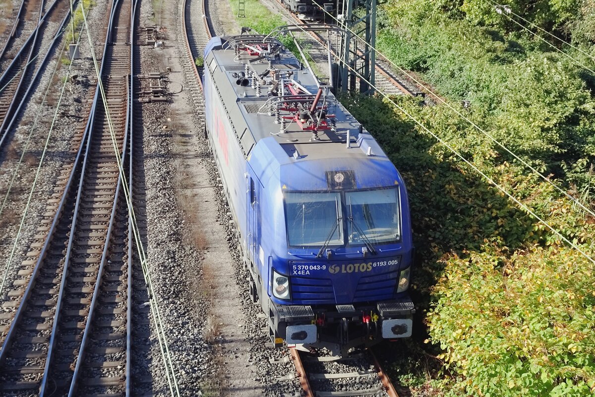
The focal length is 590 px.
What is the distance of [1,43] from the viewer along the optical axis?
26641 mm

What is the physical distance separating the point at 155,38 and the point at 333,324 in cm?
2232

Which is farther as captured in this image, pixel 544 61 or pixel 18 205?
pixel 544 61

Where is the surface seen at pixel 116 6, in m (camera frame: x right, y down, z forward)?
(-10.09, -10.69, 33.09)

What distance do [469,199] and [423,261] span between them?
1.63 metres

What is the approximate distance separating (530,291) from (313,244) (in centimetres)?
308

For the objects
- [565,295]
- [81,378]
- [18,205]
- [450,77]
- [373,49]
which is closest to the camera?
[565,295]

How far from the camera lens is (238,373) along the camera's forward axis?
9.45 metres

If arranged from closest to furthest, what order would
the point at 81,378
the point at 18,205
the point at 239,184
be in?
the point at 81,378
the point at 239,184
the point at 18,205

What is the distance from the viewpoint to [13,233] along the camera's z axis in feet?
43.8

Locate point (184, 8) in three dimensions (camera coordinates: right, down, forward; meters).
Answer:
(-6.41, -10.73, 33.66)

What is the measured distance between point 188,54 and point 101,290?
16.9 metres

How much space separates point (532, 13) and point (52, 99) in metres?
20.0

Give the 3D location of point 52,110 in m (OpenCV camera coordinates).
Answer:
(-8.32, -2.99, 20.17)

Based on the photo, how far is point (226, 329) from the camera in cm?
1048

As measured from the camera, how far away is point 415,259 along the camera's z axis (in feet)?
35.7

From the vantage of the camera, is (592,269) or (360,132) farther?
(360,132)

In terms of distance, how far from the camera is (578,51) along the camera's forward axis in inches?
939

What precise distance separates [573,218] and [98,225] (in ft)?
33.2

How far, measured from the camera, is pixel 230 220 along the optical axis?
14.2 metres

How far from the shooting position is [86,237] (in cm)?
1343

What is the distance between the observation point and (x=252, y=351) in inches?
391
